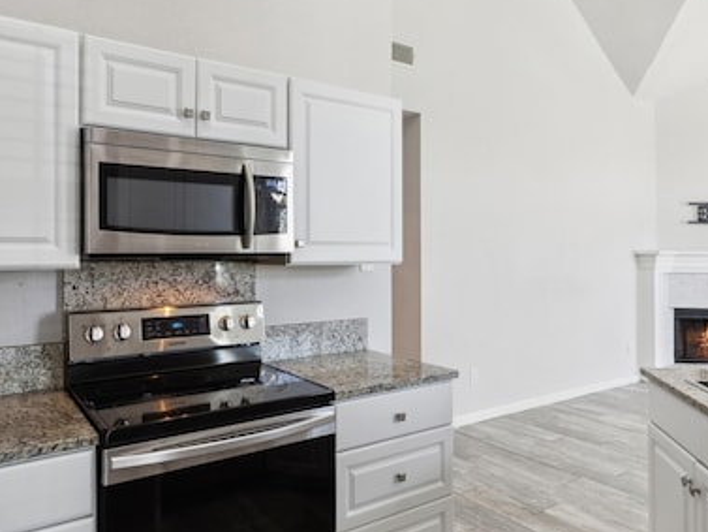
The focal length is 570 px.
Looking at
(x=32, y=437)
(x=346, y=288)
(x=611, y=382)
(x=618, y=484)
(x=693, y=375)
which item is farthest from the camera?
(x=611, y=382)

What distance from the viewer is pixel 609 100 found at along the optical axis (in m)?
5.72

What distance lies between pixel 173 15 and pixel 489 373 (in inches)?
143

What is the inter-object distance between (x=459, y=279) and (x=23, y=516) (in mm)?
3514

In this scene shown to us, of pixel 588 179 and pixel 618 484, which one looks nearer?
pixel 618 484

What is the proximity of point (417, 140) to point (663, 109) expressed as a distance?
3564mm

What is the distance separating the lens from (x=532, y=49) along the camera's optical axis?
499 centimetres

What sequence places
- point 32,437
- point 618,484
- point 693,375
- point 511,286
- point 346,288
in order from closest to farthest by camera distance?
point 32,437, point 693,375, point 346,288, point 618,484, point 511,286

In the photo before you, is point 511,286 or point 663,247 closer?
point 511,286

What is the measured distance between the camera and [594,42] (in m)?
5.53

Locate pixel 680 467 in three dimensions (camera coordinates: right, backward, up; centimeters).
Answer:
(115, -208, -71)

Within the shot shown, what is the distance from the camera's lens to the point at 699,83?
610 cm

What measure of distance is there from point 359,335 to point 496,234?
2287mm

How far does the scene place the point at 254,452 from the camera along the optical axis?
5.93ft

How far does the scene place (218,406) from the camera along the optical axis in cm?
179

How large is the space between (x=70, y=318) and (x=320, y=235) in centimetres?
101

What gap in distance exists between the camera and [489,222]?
184 inches

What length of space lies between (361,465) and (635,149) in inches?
207

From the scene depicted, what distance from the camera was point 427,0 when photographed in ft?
13.8

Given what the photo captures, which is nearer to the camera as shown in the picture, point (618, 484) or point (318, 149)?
point (318, 149)

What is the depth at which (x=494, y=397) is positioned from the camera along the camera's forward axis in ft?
15.8

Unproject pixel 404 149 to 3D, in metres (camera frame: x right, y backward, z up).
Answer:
(0.37, -4.25, 0.87)

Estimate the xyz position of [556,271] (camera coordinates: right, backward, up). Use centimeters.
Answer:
(183, -528, -5)
